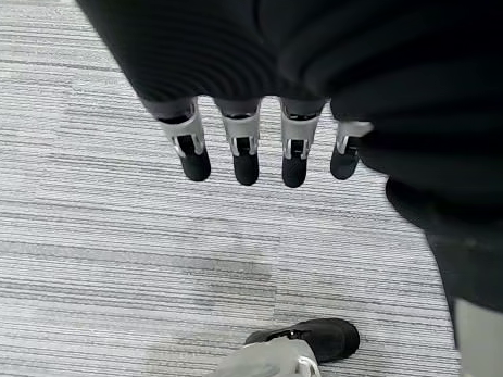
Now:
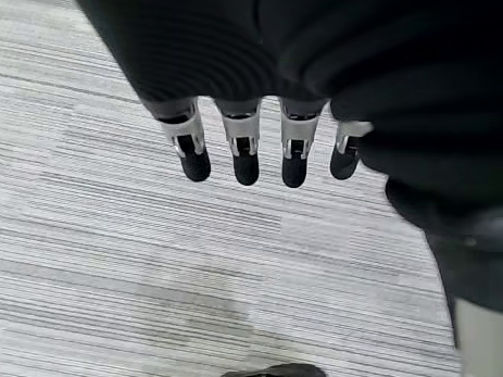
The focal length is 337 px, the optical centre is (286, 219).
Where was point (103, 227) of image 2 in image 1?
[117, 203]
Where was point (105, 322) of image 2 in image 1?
[132, 293]
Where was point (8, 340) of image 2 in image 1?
[41, 319]
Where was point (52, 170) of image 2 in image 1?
[59, 150]
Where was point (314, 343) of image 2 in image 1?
[339, 298]
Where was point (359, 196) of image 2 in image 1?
hidden
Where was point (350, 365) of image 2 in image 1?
[378, 316]
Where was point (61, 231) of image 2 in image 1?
[77, 211]
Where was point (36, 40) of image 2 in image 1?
[24, 20]
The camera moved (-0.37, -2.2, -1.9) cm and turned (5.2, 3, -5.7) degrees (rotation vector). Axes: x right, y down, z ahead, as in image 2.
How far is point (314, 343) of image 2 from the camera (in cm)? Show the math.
Same point in image 1: (339, 298)
Lens distortion: small
With the camera's turn undone = (339, 298) rotated by (-5.2, -3, 5.7) degrees = (312, 335)
Shift in y = 335 - 343 = -8 px, too small to triangulate
Depth by eye ≈ 59.0 cm
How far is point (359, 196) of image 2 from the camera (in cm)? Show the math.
Same point in image 1: hidden, so can't triangulate
Depth by eye ≈ 71.0 cm
